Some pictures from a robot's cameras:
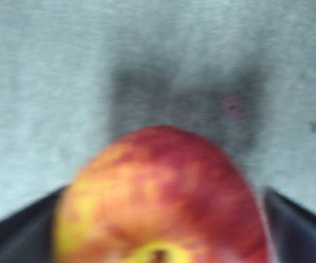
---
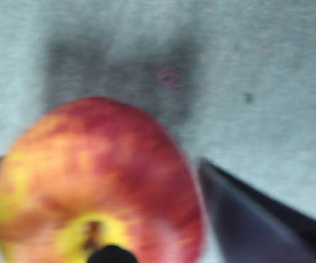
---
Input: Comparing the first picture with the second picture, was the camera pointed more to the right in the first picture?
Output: no
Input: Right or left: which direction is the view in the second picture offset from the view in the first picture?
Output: right
